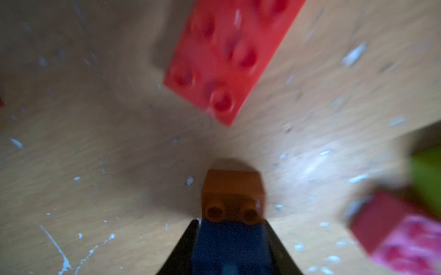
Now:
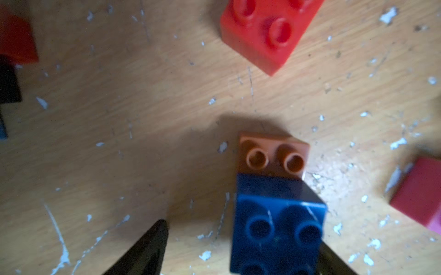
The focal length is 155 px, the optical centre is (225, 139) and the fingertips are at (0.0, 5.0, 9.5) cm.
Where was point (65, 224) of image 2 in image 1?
[61, 240]
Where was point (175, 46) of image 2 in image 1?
[131, 89]
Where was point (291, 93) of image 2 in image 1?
[251, 133]
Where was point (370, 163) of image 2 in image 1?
[330, 194]
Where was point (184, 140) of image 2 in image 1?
[153, 175]
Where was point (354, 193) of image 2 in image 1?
[314, 220]
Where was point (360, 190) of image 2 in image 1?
[319, 217]
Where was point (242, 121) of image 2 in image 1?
[206, 158]
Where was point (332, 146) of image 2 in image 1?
[293, 180]
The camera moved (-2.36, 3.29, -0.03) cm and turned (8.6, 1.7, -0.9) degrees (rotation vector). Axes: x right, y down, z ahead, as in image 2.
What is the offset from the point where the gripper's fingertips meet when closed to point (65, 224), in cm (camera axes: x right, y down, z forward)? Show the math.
In image 1: (61, 240)
Lens distortion: small
Without the rotation = (61, 240) rotated by (-8.6, -1.7, 0.9) degrees = (27, 278)
Parallax in y = 278 - 224 = 54 px
Pixels from centre = 278 - 139 = 139 px
Depth = (focal length * move down - pixels from centre * move ahead) / parallax = (155 * 3.29 - 139 * (-0.03)) / 54 = (509.95 - (-4.17)) / 54 = 514.12 / 54 = 9.5 cm
Right of the camera ≈ -9.9 cm
Down from the camera ≈ 4.9 cm
Offset = (right, down, depth) - fingertips = (-9.9, 4.9, 9.5) - (0.0, 5.0, 9.5) = (-9.9, -0.1, 0.0) cm
Would closing now pinch that exact spot? no
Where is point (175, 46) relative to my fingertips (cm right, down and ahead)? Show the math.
In image 1: (131, 89)
Lens distortion: small
Without the rotation = (131, 89) rotated by (-8.6, -1.7, 0.9) degrees = (129, 112)
Parallax in y = 112 - 46 = 66 px
Pixels from centre = 112 - 139 = -27 px
Depth = (focal length * move down - pixels from centre * move ahead) / parallax = (155 * 3.29 - (-27) * (-0.03)) / 66 = (509.95 - 0.81) / 66 = 509.14 / 66 = 7.7 cm
Right of the camera ≈ -2.5 cm
Down from the camera ≈ -4.3 cm
Offset = (right, down, depth) - fingertips = (-2.5, -4.3, 7.7) - (0.0, 5.0, 9.5) = (-2.5, -9.3, -1.8) cm
Would closing now pinch that exact spot? no
